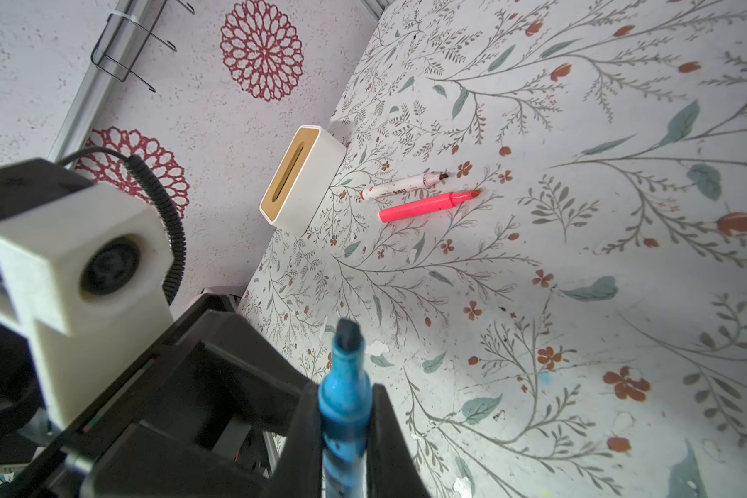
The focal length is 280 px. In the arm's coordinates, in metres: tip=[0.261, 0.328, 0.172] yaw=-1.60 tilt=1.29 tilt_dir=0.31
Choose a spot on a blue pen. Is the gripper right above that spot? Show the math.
Blue pen: pixel (344, 391)
Going straight down, the gripper lands at: (525, 433)
Offset right in the image ≈ 0.023 m, after correcting for the viewing angle (in raw pixels, the point is left of the landing spot)
Offset up in the image ≈ -0.003 m
Image right, in the arm's axes = (cos(yaw), sin(yaw)) = (cos(-1.60), sin(-1.60)) = (-0.029, -1.000)
Image up, in the arm's axes = (-sin(yaw), cos(yaw)) = (1.000, -0.029)
Move = offset right × image right + offset up × image up = 0.023 × (-0.029, -1.000) + (-0.003) × (1.000, -0.029) = (-0.004, -0.023) m
Target = tip + move = (0.261, 0.328) + (-0.004, -0.023) = (0.257, 0.305) m
Distance to move = √((-0.004)² + (-0.023)²) = 0.023 m
Lined up (within 0.02 m)? 0.023 ≥ 0.02, so no
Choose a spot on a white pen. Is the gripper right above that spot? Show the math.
White pen: pixel (424, 180)
Going straight down, the gripper lands at: (525, 433)
Offset right in the image ≈ -0.012 m
Offset up in the image ≈ 0.218 m
Image right, in the arm's axes = (cos(yaw), sin(yaw)) = (cos(-1.60), sin(-1.60)) = (-0.029, -1.000)
Image up, in the arm's axes = (-sin(yaw), cos(yaw)) = (1.000, -0.029)
Move = offset right × image right + offset up × image up = -0.012 × (-0.029, -1.000) + 0.218 × (1.000, -0.029) = (0.218, 0.006) m
Target = tip + move = (0.261, 0.328) + (0.218, 0.006) = (0.479, 0.334) m
Distance to move = √(0.218² + 0.006²) = 0.218 m
Lined up (within 0.02 m)? 0.218 ≥ 0.02, so no
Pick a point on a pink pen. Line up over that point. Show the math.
Pink pen: pixel (446, 201)
Going straight down, the gripper lands at: (525, 433)
Offset right in the image ≈ 0.003 m
Offset up in the image ≈ 0.178 m
Image right, in the arm's axes = (cos(yaw), sin(yaw)) = (cos(-1.60), sin(-1.60)) = (-0.029, -1.000)
Image up, in the arm's axes = (-sin(yaw), cos(yaw)) = (1.000, -0.029)
Move = offset right × image right + offset up × image up = 0.003 × (-0.029, -1.000) + 0.178 × (1.000, -0.029) = (0.178, -0.008) m
Target = tip + move = (0.261, 0.328) + (0.178, -0.008) = (0.439, 0.320) m
Distance to move = √(0.178² + (-0.008)²) = 0.178 m
Lined up already (within 0.02 m)? 0.178 ≥ 0.02, so no
